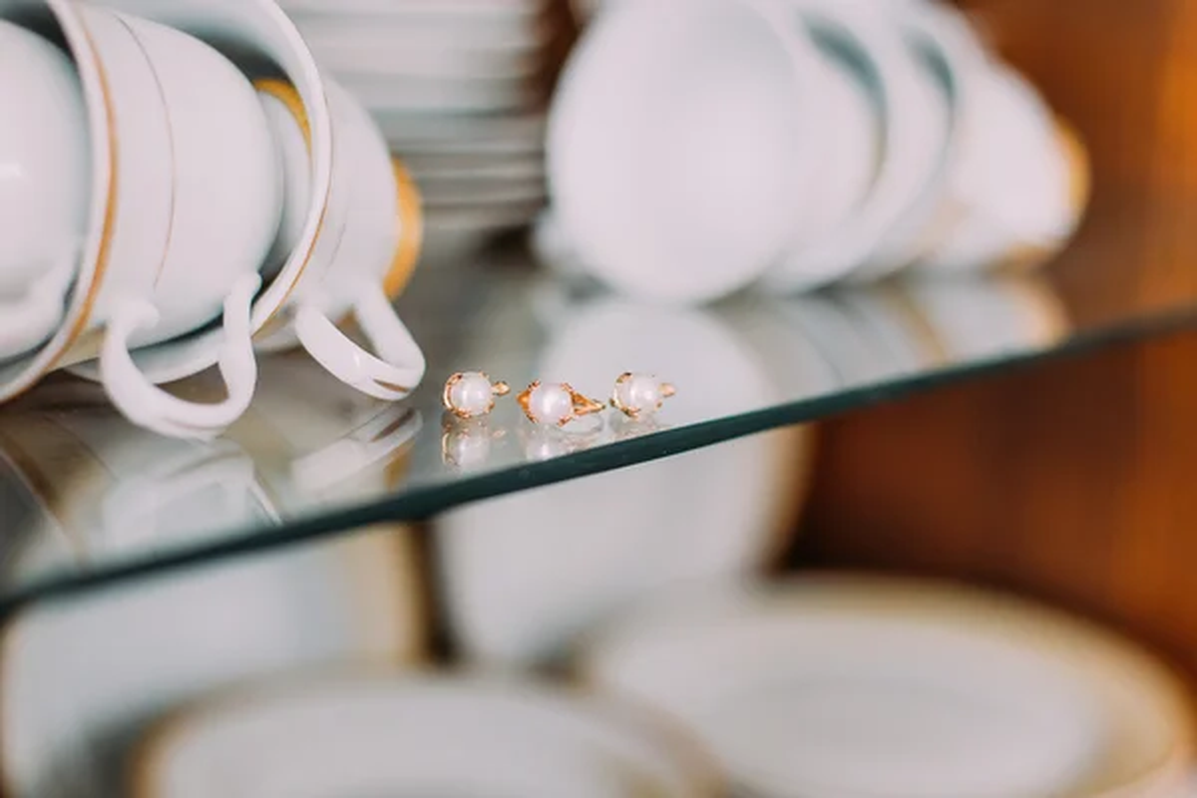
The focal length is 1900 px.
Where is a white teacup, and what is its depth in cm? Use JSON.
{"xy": [352, 250], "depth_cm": 45.0}
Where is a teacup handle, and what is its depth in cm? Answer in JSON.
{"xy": [164, 401], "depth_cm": 39.2}
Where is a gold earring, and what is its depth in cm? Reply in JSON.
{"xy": [557, 403], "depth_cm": 42.1}
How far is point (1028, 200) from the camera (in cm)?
64.4
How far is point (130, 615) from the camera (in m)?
0.659
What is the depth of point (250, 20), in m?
0.429
